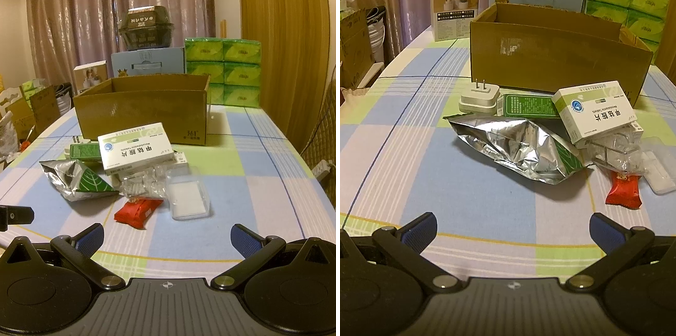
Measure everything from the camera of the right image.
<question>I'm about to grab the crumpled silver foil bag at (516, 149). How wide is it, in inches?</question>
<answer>2.5 inches</answer>
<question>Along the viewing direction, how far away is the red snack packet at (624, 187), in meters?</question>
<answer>0.261 meters</answer>
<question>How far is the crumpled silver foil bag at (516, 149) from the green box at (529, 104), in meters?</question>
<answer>0.070 meters</answer>
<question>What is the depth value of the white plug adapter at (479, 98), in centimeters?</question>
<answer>35.6 centimeters</answer>
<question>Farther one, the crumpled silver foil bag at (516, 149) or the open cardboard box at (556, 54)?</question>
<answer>the open cardboard box</answer>
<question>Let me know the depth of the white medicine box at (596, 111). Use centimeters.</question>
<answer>29.6 centimeters</answer>
